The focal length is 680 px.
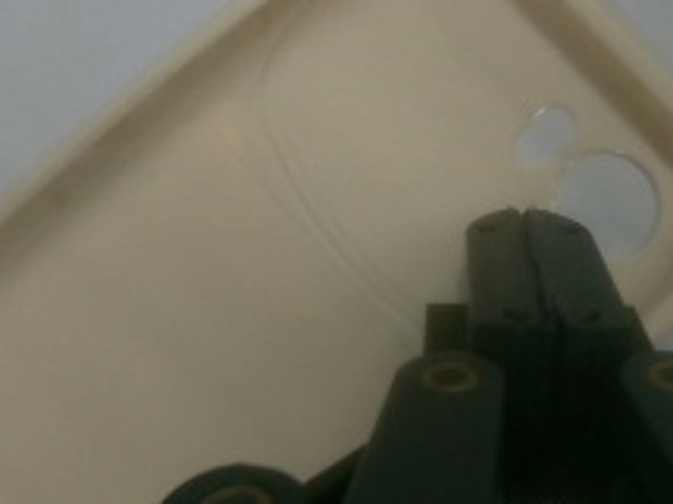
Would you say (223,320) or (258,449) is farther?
(223,320)

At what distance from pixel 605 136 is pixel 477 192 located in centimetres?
2.7

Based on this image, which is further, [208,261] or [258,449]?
[208,261]

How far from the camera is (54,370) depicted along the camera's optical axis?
0.121 meters

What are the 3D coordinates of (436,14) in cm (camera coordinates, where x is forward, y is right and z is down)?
(11.5, 1.7, -4.1)

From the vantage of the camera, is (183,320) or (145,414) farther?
(183,320)

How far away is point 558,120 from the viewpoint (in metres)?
0.110

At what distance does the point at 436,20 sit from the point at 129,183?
5.9 centimetres

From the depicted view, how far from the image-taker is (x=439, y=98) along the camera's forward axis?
0.374 ft

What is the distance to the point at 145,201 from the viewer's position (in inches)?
4.79

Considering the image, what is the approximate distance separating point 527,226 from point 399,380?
31 millimetres

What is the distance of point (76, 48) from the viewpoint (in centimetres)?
12.6

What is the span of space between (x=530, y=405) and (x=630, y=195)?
50mm

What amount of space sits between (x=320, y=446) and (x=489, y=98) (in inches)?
2.43

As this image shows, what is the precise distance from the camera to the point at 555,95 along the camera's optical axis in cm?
11.0

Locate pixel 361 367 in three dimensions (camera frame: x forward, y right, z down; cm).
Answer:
(9.4, 0.4, 1.6)

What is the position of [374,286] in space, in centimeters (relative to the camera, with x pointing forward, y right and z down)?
(9.9, 0.6, 0.5)

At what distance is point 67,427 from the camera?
0.334 feet

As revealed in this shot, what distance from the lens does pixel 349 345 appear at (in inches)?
3.71

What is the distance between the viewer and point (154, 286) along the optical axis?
0.395ft

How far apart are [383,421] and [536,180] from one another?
48 mm
